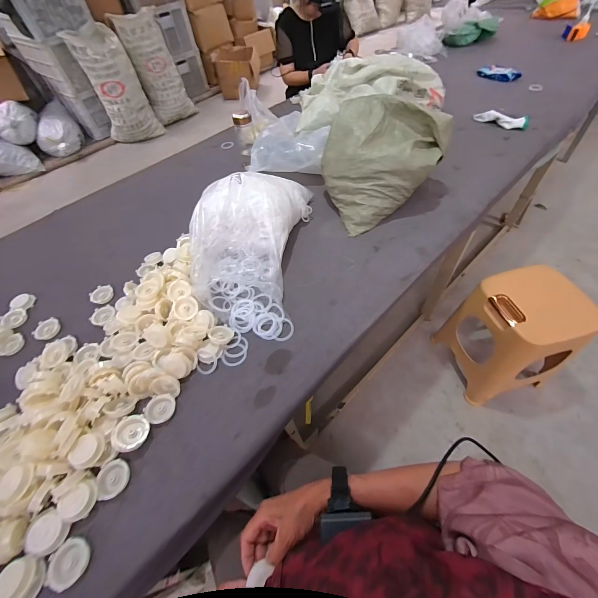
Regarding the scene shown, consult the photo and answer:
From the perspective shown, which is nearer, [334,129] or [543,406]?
[334,129]

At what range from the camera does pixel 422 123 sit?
0.81 metres

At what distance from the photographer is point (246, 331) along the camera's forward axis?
0.68 m

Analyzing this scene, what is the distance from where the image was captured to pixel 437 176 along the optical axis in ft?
3.39

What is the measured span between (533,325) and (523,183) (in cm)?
137.0

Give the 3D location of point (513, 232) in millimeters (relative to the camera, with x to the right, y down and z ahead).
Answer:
(1300, -401, 1704)

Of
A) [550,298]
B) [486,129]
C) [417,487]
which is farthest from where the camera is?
[486,129]

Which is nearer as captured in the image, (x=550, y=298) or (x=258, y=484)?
(x=258, y=484)

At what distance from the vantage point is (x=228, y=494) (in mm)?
528

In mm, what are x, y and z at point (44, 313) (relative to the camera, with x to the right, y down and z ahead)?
(-695, 40, 782)

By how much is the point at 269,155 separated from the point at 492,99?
3.818 ft

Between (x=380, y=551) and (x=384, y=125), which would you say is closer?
(x=380, y=551)

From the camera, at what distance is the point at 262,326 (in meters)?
0.68

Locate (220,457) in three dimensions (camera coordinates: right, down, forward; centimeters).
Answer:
(-14.4, 29.0, 52.2)

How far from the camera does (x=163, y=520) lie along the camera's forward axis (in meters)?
0.47

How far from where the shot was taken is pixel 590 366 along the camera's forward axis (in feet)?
4.12

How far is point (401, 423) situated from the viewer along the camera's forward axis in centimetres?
116.5

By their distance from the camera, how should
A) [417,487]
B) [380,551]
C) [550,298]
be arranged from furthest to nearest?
[550,298] → [417,487] → [380,551]

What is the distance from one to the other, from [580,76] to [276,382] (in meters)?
1.98

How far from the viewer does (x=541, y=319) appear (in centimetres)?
88.4

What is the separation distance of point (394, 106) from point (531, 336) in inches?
31.63

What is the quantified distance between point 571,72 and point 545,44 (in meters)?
0.50

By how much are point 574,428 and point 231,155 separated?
182.6cm
